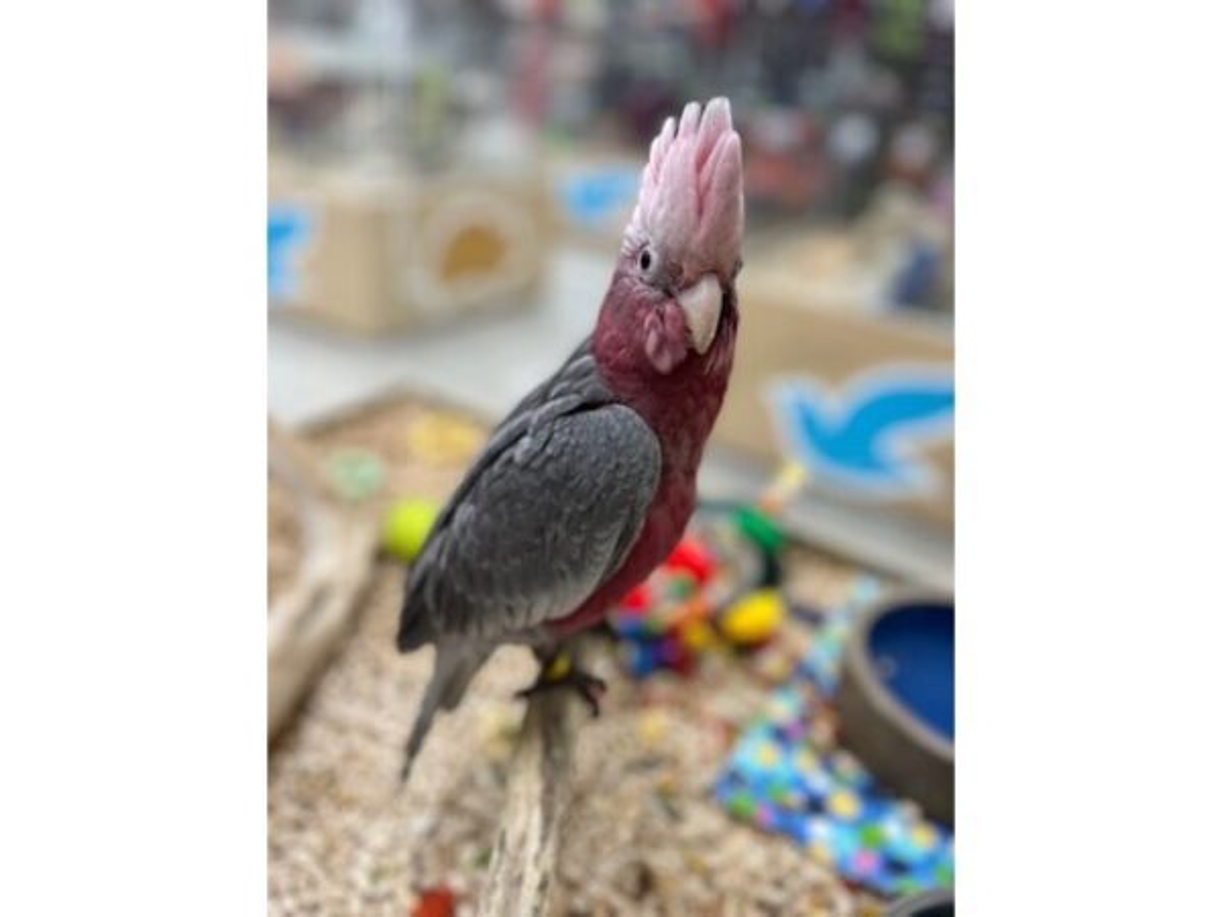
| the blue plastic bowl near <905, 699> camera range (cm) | 105.8 |
